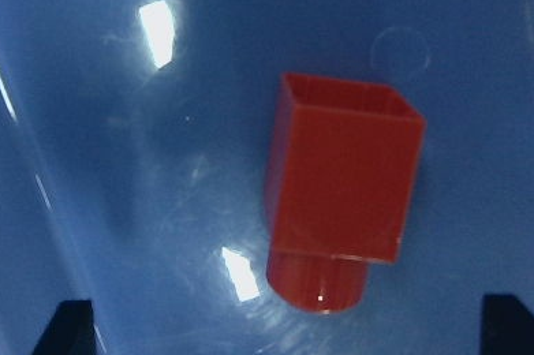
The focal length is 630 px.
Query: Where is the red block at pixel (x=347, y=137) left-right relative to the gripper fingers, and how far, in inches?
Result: Right by 0.5 in
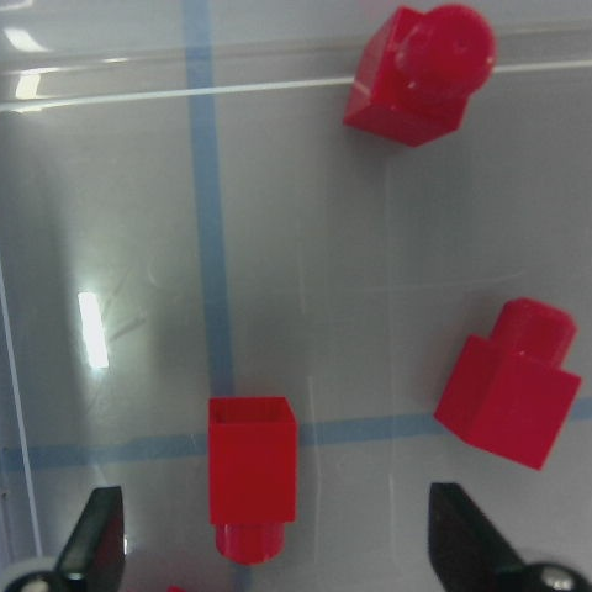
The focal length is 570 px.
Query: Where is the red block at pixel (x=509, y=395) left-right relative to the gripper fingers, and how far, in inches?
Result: Right by 3.3 in
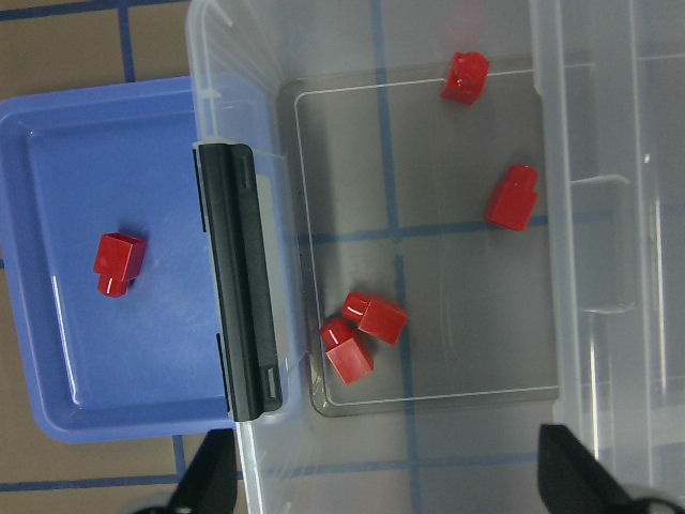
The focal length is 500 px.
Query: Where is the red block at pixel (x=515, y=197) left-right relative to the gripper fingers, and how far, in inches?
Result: Right by 5.2 in
